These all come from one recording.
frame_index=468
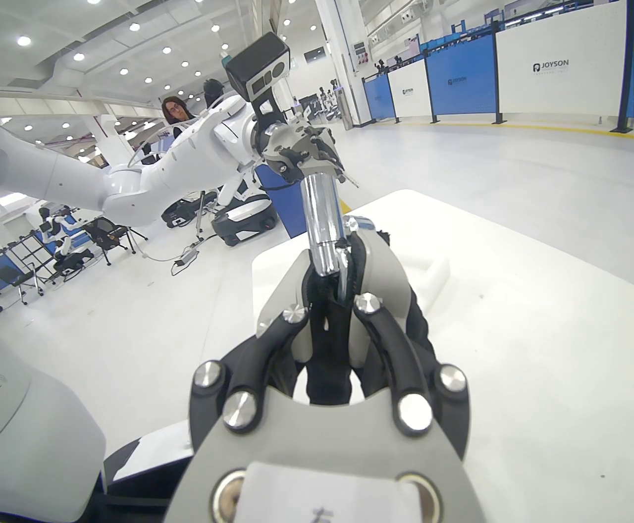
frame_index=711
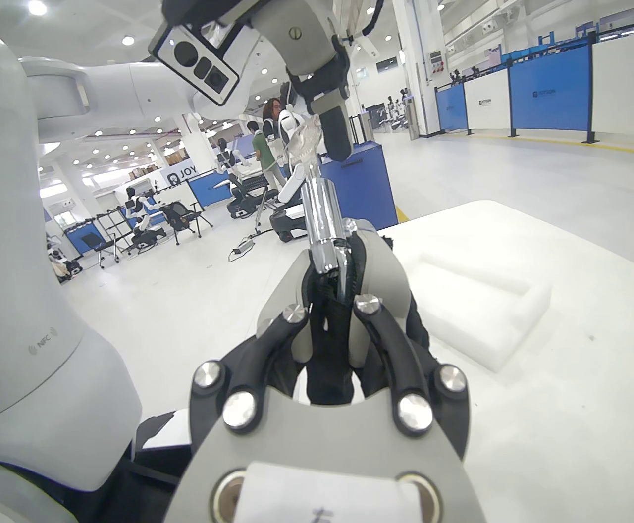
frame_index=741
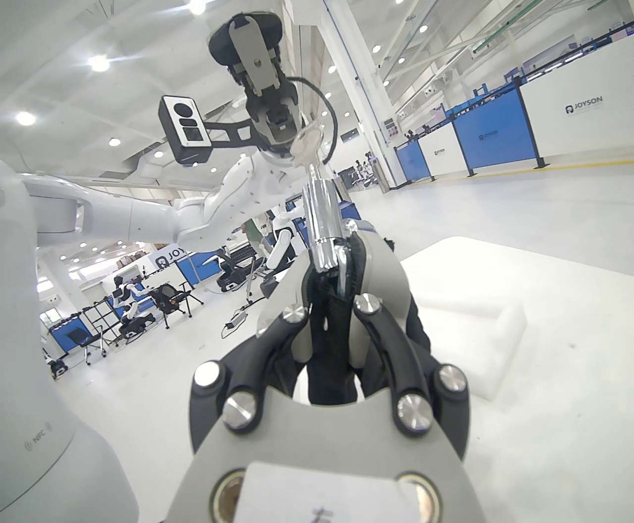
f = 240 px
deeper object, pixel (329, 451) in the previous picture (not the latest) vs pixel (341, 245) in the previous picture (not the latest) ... Pixel (341, 245) in the previous picture (not the latest).
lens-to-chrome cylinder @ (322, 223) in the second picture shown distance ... 11.5 centimetres.
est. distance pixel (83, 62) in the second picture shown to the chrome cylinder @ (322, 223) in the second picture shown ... 683.7 centimetres.
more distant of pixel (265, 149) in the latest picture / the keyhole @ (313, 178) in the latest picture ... Pixel (265, 149) in the latest picture.
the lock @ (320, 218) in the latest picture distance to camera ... 11.6 centimetres.
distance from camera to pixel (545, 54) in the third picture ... 352.9 centimetres.
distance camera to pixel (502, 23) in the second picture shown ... 416.0 centimetres.
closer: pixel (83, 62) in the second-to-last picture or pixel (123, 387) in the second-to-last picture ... Pixel (123, 387) in the second-to-last picture.
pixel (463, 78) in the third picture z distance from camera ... 496.8 centimetres.
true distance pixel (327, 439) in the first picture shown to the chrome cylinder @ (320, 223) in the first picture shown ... 8.1 centimetres.
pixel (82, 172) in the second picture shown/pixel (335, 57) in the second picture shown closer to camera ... Pixel (335, 57) in the second picture shown.
